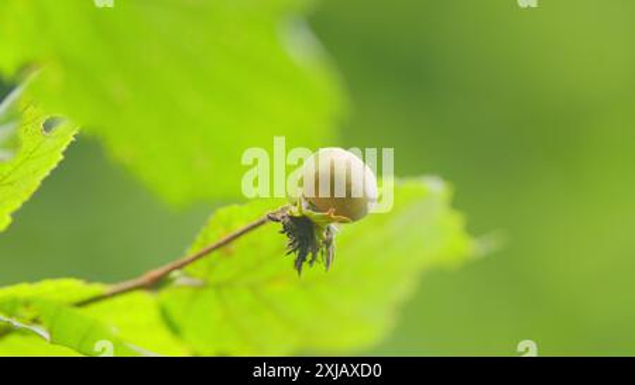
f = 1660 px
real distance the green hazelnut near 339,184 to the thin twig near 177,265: 64 mm
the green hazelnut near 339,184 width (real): 15 mm
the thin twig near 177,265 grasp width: 2 mm
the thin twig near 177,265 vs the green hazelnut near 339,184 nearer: The green hazelnut
